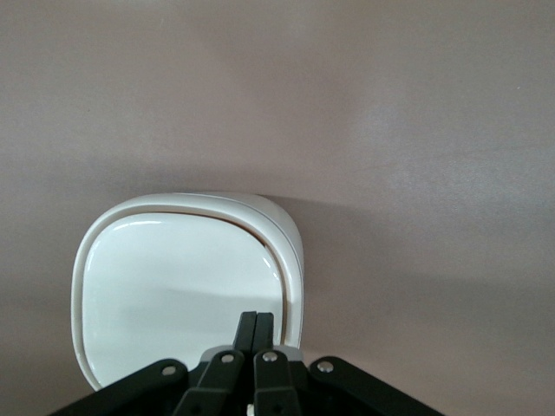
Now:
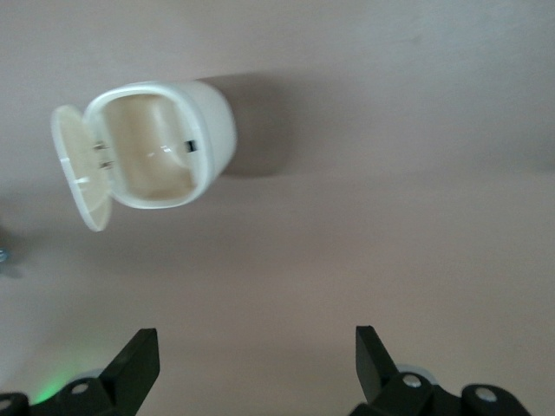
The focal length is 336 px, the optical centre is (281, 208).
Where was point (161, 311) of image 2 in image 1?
out of view
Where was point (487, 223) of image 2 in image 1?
out of view
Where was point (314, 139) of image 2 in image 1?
[405, 324]
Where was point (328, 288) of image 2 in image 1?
out of view
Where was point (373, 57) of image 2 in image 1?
[513, 238]
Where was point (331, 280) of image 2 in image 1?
out of view
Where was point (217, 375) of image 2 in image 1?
out of view
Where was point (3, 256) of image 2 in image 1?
out of view
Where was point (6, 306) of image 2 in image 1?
out of view
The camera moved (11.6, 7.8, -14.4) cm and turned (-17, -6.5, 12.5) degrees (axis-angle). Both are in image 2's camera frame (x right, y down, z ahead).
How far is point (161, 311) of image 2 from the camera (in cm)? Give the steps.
Match in image 1: out of view, so can't triangulate
Depth ≈ 62.7 cm
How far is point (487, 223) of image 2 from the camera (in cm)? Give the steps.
Match in image 1: out of view, so can't triangulate
Depth ≈ 45.9 cm
